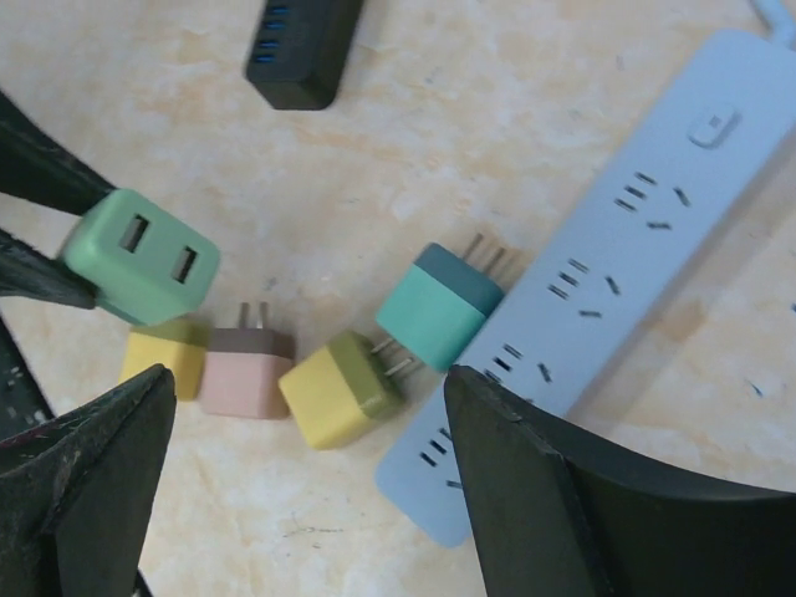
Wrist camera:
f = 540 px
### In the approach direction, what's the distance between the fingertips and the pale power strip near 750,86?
0.111 meters

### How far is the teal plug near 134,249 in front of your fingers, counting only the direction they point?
0.036 meters

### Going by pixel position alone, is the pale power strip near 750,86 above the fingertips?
yes

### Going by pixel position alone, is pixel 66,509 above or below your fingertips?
below

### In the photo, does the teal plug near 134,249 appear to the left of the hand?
yes

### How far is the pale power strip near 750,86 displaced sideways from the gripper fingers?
right by 0.164 meters

